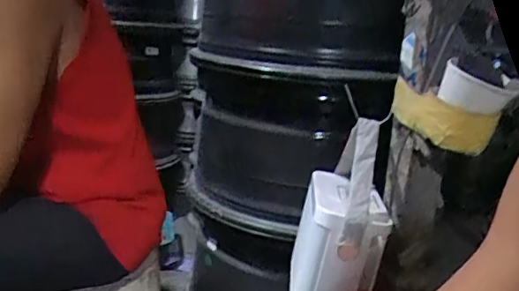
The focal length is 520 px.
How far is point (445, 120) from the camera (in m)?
0.62
